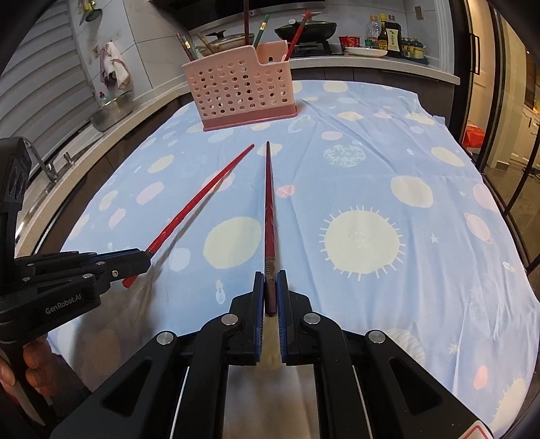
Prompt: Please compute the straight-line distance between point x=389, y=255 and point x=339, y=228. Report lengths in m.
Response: 0.05 m

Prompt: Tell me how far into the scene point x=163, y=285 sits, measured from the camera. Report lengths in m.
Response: 0.16 m

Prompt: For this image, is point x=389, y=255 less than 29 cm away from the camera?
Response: Yes

